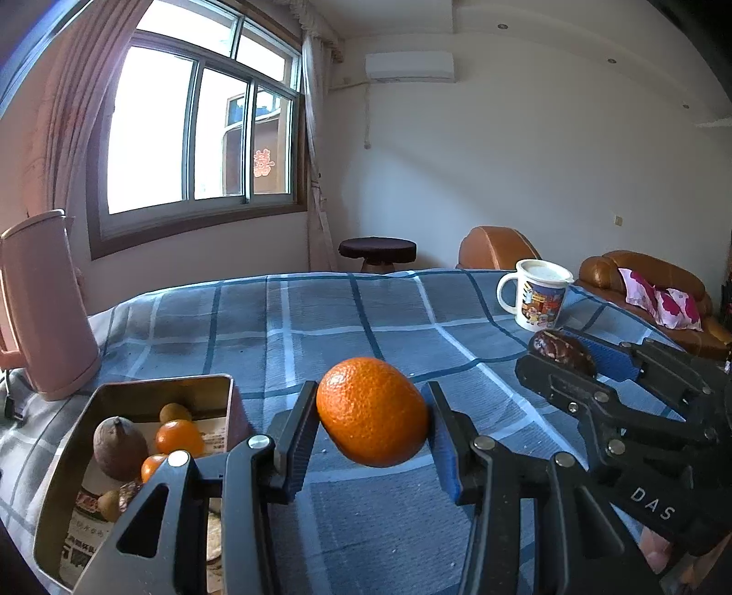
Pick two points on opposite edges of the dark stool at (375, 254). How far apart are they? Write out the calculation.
Physical size ~ 59.6 cm
Edges: (339, 253), (416, 257)
Size in pixels = sqrt((416 - 339)**2 + (257 - 253)**2) = 77 px
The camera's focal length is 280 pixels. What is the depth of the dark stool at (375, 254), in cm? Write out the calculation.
Depth = focal length * physical size / size in pixels = 280 * 59.6 / 77 = 216.7 cm
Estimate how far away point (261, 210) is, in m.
1.714
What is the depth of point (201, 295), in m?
0.366
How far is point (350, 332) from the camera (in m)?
0.361
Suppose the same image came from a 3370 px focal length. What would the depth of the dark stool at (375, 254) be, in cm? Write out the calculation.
Depth = focal length * physical size / size in pixels = 3370 * 59.6 / 77 = 2608.5 cm
